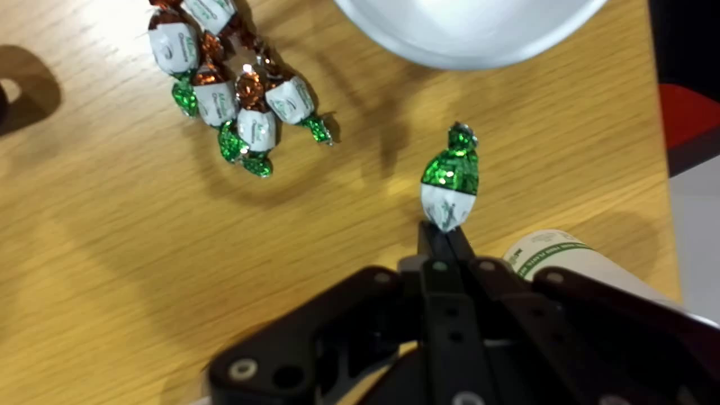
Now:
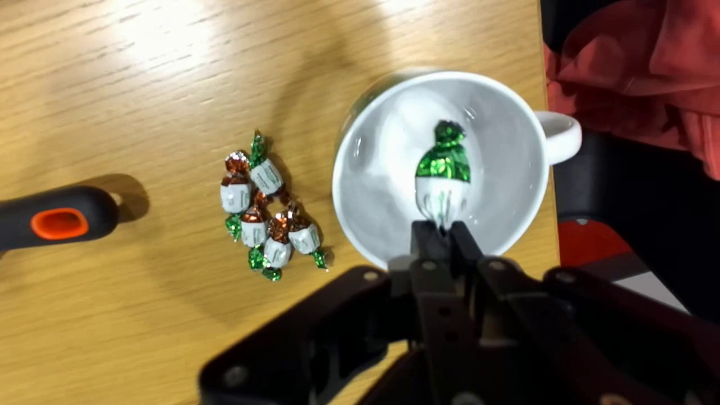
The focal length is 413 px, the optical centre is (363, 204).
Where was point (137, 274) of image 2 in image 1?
[77, 199]
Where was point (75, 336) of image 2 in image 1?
[27, 300]
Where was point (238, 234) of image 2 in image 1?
[194, 108]
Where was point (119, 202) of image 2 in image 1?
[15, 94]
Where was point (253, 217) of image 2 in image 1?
[209, 78]
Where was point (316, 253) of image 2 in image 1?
[311, 121]
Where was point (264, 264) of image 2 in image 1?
[242, 150]
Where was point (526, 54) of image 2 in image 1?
out of view
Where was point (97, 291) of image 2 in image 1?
[32, 232]
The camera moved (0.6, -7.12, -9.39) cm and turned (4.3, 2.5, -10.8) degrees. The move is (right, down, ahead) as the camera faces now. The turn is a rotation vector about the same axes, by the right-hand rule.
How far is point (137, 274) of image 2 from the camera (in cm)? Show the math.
Match in image 1: (77, 199)
Lens distortion: small
Corrected for the turn = (77, 199) rotated by (-4.3, -2.5, 10.8) degrees = (54, 173)
Parallax in y = 173 - 274 = -101 px
Pixels from centre = 173 - 204 = -31 px
Depth = (focal length * move down - pixels from centre * move ahead) / parallax = (413 * (-7.12) - (-31) * (-9.39)) / (-101) = (-2940.56 - 291.09) / (-101) = -3231.65 / (-101) = 32.0 cm
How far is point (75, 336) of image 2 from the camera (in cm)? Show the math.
Match in image 1: (27, 300)
Lens distortion: small
Corrected for the turn = (27, 300) rotated by (-4.3, -2.5, 10.8) degrees = (-25, 267)
Parallax in x = -25 - 75 = -100 px
Pixels from centre = -25 - 363 = -388 px
Depth = (focal length * move right - pixels from centre * move ahead) / parallax = (413 * 0.6 - (-388) * (-9.39)) / (-100) = (247.8 - 3643.32) / (-100) = -3395.52 / (-100) = 34.0 cm
